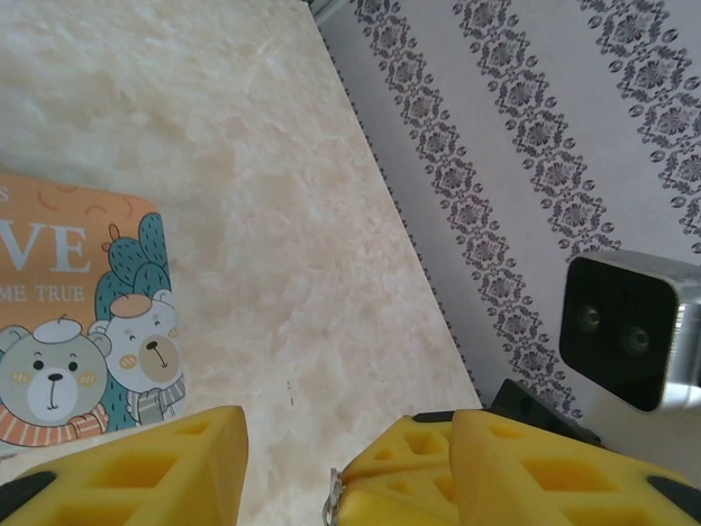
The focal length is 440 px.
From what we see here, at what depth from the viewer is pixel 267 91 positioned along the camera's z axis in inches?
20.38

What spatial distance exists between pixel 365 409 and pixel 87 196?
0.326 metres

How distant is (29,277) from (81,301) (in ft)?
0.080

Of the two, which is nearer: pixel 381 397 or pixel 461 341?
pixel 381 397

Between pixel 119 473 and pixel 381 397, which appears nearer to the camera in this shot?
pixel 119 473

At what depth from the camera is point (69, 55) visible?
338mm

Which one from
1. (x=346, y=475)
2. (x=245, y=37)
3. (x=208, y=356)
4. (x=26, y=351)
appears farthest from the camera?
(x=245, y=37)

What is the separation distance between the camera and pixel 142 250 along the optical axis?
249mm

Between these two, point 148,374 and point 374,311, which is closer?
point 148,374

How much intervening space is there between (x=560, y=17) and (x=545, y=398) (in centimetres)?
51.9

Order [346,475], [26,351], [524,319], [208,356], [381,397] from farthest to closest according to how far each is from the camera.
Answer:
[524,319] → [381,397] → [208,356] → [26,351] → [346,475]

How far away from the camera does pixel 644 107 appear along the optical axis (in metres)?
0.526

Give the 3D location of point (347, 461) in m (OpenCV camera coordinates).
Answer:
(-0.003, 0.185, 0.408)

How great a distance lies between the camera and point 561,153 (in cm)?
58.4

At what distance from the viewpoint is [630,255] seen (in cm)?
14.7

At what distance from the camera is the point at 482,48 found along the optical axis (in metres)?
0.613

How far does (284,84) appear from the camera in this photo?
55.0 cm

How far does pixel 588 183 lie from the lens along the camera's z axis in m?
0.574

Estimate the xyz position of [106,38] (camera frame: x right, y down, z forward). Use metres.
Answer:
(-0.207, -0.190, 0.370)

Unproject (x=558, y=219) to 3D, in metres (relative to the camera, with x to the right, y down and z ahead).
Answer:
(0.283, -0.058, 0.601)

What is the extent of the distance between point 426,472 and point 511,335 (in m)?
0.591

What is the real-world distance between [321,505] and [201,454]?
347mm

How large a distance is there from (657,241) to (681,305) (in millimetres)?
519
